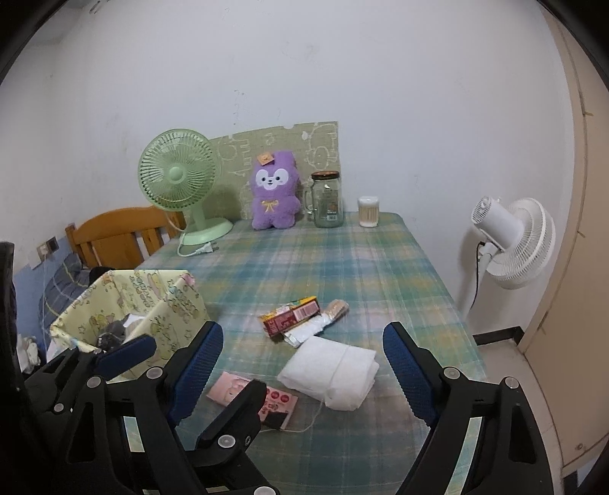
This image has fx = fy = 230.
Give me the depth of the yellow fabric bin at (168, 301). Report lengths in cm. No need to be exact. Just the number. 22
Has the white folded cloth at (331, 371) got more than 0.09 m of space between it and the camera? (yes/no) yes
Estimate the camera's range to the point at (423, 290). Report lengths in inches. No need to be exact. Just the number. 13
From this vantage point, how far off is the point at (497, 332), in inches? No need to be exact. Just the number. 35
